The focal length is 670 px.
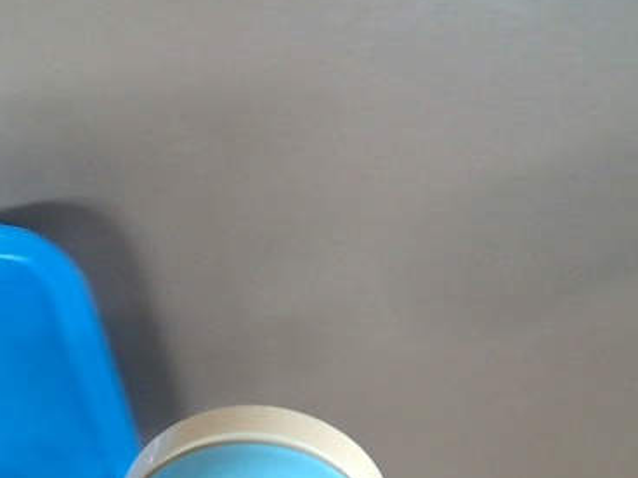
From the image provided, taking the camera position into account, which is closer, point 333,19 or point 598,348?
point 333,19

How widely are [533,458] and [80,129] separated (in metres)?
0.275

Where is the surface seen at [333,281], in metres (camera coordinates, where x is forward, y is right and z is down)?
(0.312, 0.007, 0.020)

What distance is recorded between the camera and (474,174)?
0.303 metres

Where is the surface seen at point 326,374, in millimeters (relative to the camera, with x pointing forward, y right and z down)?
(325, 4, 67)

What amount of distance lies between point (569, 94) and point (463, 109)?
1.80 inches

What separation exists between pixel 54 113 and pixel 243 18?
0.088 metres

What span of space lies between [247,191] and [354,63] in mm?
71

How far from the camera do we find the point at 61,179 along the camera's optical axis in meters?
0.290

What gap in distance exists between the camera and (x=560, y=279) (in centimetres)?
31.9

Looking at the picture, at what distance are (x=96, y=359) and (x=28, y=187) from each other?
0.265 feet

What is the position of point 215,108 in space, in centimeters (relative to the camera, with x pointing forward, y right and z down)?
(28.7, -4.4, -5.5)

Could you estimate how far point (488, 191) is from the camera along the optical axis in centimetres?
30.5

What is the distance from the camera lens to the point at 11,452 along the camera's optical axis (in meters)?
0.322

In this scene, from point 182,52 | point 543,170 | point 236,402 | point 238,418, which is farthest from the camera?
point 236,402

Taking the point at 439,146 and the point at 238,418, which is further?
the point at 439,146

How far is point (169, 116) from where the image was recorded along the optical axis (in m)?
0.287

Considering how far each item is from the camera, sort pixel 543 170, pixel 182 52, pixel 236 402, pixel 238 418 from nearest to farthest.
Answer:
1. pixel 238 418
2. pixel 182 52
3. pixel 543 170
4. pixel 236 402

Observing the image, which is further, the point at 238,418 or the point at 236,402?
the point at 236,402

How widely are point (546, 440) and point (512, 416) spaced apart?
0.082ft

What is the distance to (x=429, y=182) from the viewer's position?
11.91 inches

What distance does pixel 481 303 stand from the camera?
320 mm

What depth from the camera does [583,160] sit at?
304 mm
